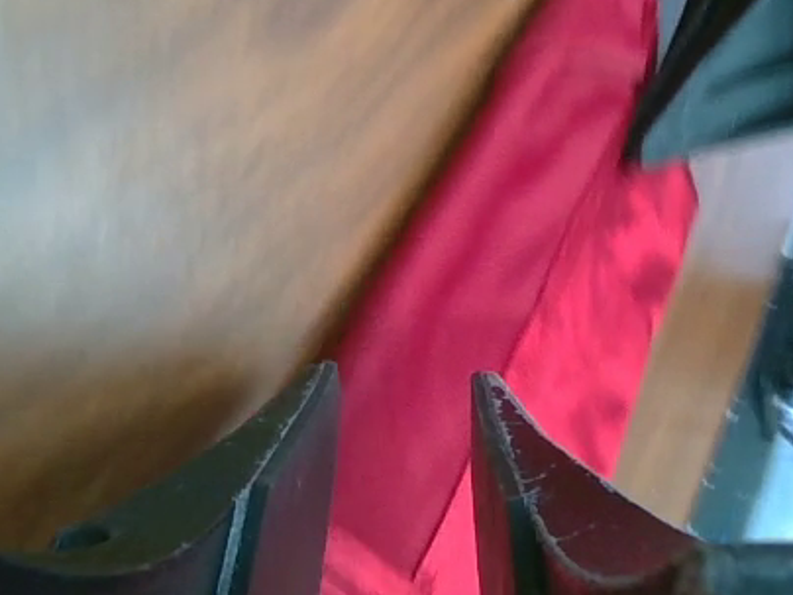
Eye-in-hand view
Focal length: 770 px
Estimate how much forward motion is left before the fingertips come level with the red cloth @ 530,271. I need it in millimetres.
72 mm
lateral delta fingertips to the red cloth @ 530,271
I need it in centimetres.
3.5 cm to the right
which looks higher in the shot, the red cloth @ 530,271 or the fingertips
the red cloth @ 530,271
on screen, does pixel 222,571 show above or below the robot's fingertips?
below
